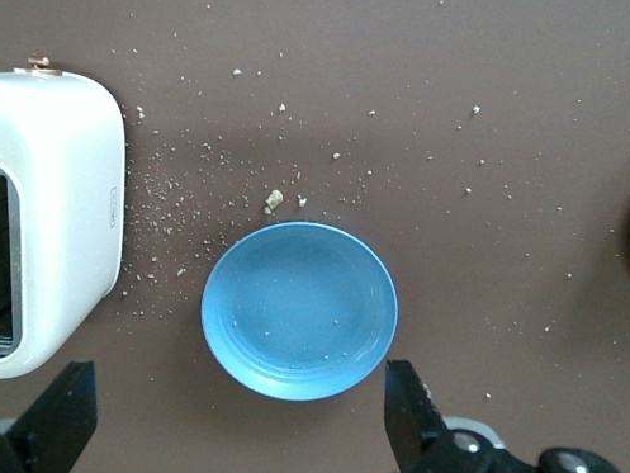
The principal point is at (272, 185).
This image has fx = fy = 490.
Input: If the gripper had to move its fingertip point to the toaster, what x, y, z displacement in inches along the camera axes (x right, y down, z forward) would that be?
Output: [-6.0, -3.6, 6.2]
